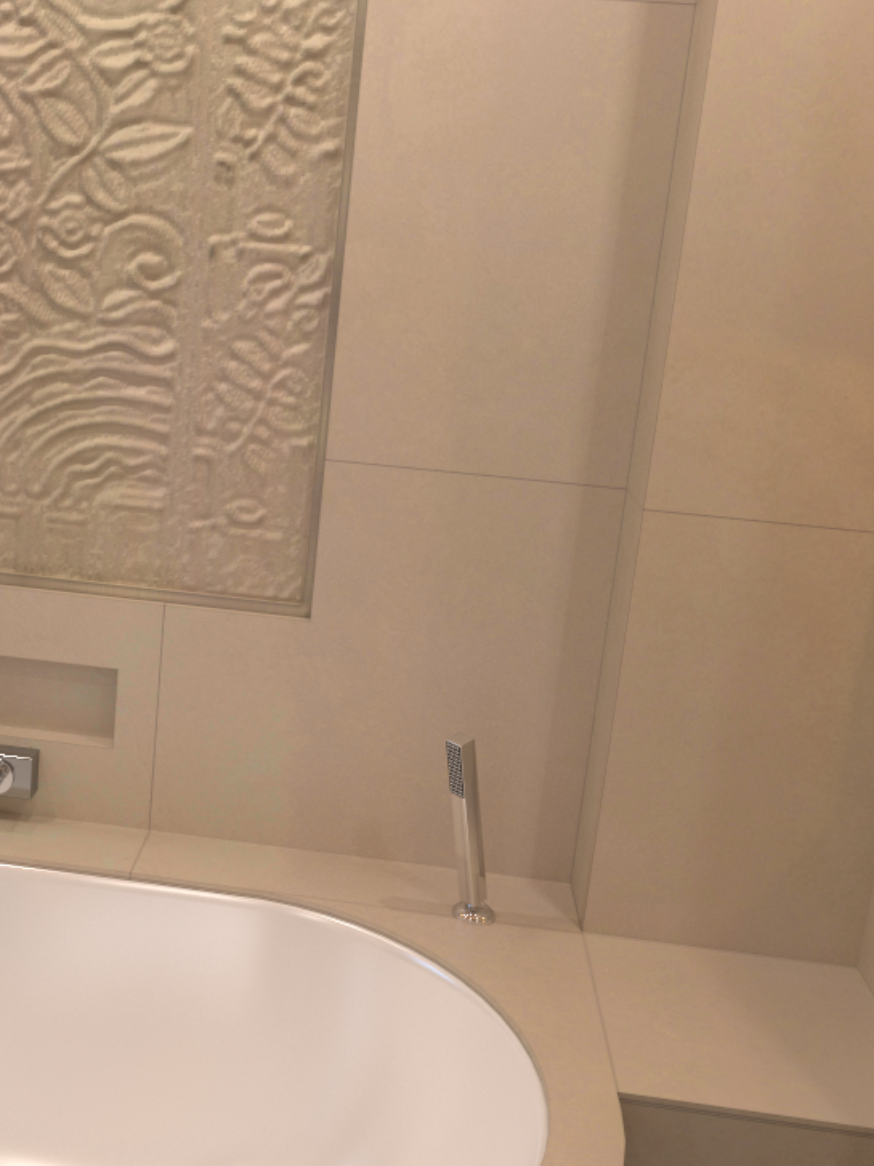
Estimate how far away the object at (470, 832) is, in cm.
194.9
